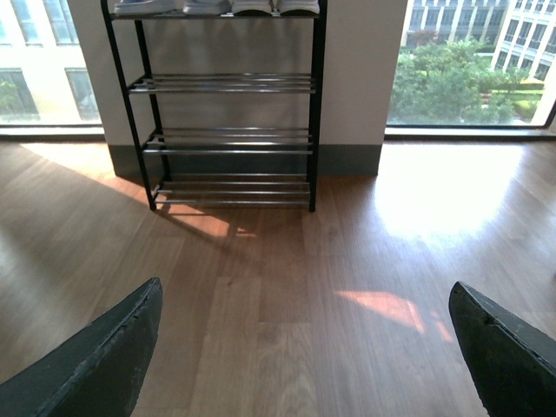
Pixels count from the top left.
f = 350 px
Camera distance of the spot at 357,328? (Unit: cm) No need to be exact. about 69 centimetres
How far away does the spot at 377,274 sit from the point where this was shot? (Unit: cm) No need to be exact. about 82 centimetres
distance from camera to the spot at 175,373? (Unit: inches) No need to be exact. about 24 inches
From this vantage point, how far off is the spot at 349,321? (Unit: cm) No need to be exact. about 71 centimetres
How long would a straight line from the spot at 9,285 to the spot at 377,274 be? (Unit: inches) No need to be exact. about 33 inches
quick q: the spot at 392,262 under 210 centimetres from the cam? yes
